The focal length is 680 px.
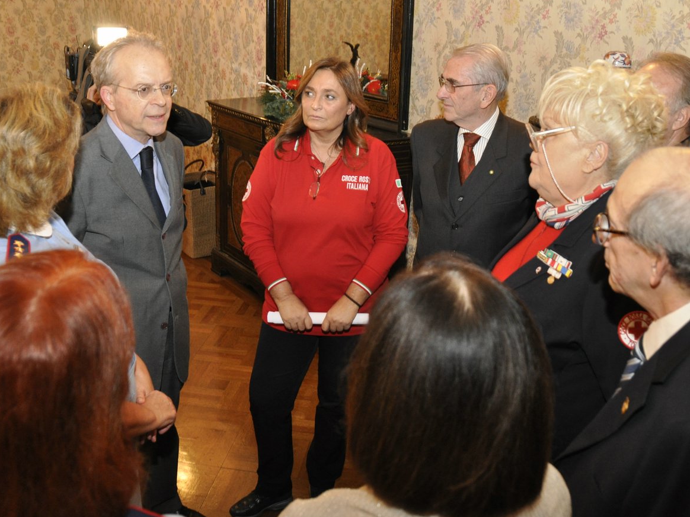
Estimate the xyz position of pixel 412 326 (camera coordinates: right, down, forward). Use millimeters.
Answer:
(100, 100, 1016)

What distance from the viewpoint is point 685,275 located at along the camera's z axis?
1.33 meters

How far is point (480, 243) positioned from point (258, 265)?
2.95ft

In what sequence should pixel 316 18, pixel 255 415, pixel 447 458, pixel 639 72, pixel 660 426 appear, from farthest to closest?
pixel 316 18 > pixel 255 415 > pixel 639 72 > pixel 660 426 > pixel 447 458

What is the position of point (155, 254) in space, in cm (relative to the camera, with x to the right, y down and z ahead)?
(-66, -1, 238)

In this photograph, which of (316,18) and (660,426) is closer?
(660,426)

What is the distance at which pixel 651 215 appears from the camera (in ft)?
4.38

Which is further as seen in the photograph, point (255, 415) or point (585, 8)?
point (585, 8)

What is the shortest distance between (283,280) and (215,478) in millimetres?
1048

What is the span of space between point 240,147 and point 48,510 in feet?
13.5

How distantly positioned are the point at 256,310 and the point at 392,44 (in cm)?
205

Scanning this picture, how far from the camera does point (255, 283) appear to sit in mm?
5015

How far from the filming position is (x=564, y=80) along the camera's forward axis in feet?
6.29

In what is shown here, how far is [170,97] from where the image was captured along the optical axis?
97.0 inches

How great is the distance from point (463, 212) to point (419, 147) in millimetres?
431

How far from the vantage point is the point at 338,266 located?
263 centimetres

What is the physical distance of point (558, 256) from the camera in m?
1.87

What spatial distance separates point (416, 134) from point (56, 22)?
7.40m

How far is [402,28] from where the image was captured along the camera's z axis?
4.18m

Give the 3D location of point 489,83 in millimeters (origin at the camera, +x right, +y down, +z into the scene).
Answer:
(600, -730, 2835)

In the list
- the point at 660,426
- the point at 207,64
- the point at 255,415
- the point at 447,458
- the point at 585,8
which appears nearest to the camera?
the point at 447,458

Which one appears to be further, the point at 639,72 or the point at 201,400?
the point at 201,400

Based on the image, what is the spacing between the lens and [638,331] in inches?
66.8
